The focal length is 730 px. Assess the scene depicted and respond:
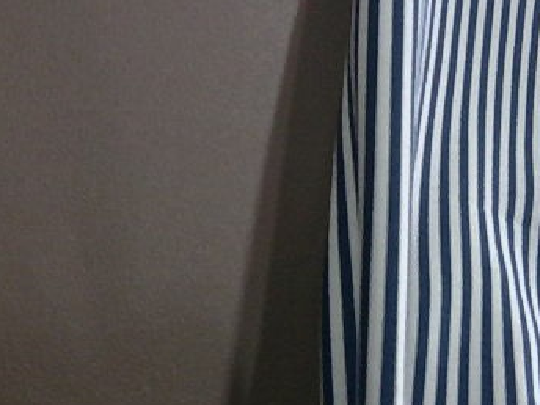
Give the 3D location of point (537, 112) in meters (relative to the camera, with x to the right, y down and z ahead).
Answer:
(0.082, -0.028, 0.220)

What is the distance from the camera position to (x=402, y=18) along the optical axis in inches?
7.46

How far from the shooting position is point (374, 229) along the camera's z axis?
0.167 meters

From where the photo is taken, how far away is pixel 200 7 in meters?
0.185

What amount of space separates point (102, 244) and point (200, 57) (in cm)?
5.2

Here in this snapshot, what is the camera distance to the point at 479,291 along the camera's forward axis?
0.189 m

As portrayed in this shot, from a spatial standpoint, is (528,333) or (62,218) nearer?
(62,218)

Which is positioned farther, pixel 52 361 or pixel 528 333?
pixel 528 333

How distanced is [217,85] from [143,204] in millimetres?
36

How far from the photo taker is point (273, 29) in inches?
7.55

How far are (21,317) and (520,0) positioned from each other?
0.169m

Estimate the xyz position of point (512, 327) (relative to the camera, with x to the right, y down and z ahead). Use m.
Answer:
(0.064, 0.033, 0.189)

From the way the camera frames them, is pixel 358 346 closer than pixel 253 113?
Yes

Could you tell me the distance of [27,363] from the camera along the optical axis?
0.157 metres

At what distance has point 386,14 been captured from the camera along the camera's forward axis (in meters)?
0.189

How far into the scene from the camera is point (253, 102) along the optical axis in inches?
7.33

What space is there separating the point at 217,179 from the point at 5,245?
0.163 ft

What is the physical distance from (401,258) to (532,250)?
6.3 cm

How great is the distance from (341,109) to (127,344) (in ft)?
0.266

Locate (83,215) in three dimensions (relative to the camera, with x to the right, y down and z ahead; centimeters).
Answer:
(-4.1, 0.3, 16.6)

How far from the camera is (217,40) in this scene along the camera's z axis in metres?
0.185
